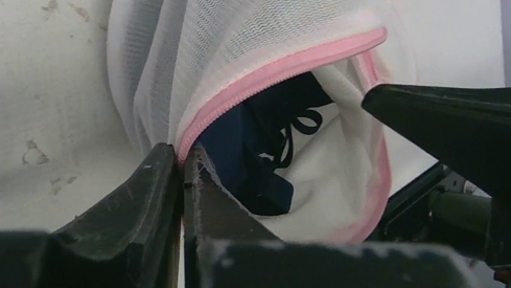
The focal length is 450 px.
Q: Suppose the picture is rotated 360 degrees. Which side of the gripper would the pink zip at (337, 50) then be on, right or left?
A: Right.
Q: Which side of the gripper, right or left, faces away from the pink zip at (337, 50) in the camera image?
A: Left.
